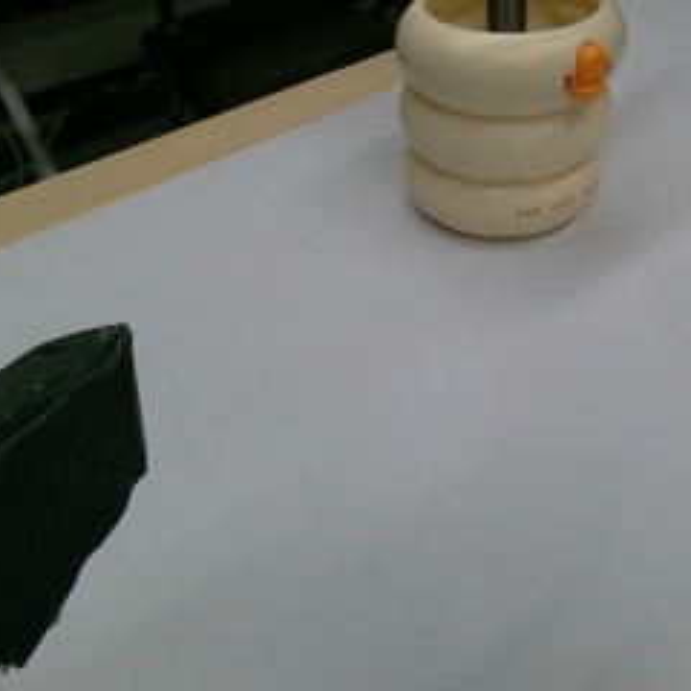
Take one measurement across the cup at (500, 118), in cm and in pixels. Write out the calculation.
Physical size ≈ 9.5 cm
Endpoints: (401, 118), (608, 118)
Size in pixels = 608 − 401 = 207 px
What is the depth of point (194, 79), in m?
1.012
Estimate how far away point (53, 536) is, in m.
0.071
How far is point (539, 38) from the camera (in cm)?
24.8
